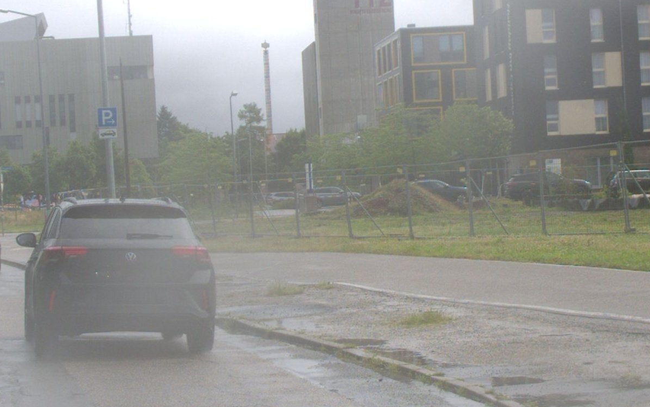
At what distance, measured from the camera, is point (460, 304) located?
78.0 ft

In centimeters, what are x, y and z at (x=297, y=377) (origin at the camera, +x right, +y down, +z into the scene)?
(-24, 149, 1612)

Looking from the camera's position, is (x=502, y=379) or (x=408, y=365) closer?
(x=502, y=379)

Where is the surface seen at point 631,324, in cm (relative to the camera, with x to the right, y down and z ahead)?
(303, 119, 1869)

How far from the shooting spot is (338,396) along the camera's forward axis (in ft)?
47.3

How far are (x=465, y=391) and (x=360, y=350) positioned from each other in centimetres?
383

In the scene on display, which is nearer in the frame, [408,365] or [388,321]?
[408,365]

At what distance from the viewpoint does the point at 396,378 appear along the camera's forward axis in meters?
16.9

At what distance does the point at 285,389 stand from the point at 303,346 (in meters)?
5.08

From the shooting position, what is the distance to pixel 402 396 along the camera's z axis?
14.4m

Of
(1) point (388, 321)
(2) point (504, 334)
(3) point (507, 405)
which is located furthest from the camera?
(1) point (388, 321)

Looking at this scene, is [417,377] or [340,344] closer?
[417,377]

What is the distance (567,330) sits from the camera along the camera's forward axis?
63.6 ft

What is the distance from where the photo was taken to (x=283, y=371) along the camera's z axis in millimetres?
17284

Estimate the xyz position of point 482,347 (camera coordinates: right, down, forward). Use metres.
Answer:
(1.50, 1.37, 18.03)

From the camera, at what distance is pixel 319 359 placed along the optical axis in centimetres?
1790

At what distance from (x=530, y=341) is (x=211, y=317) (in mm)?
3191

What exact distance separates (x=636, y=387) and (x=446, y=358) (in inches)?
125

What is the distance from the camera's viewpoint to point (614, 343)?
58.0 feet

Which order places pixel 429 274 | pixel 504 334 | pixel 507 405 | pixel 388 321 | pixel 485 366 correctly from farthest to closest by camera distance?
pixel 429 274 > pixel 388 321 > pixel 504 334 > pixel 485 366 > pixel 507 405

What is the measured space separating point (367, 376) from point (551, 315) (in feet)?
15.4

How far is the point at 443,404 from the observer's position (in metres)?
13.8

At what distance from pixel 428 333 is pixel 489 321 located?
1.16 m
